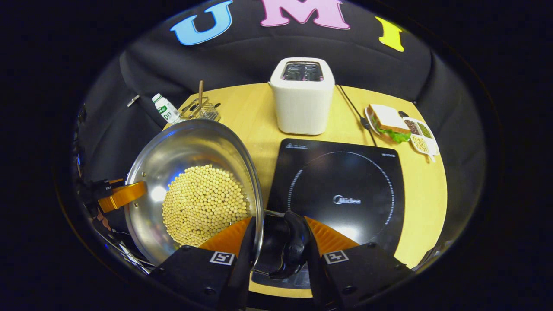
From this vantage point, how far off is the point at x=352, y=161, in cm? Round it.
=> 24 centimeters
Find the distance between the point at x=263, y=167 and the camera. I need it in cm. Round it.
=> 33 centimeters
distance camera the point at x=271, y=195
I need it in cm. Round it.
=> 25 centimeters
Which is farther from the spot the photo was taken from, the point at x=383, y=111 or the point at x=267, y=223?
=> the point at x=383, y=111
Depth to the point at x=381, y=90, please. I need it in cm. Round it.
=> 52 centimeters
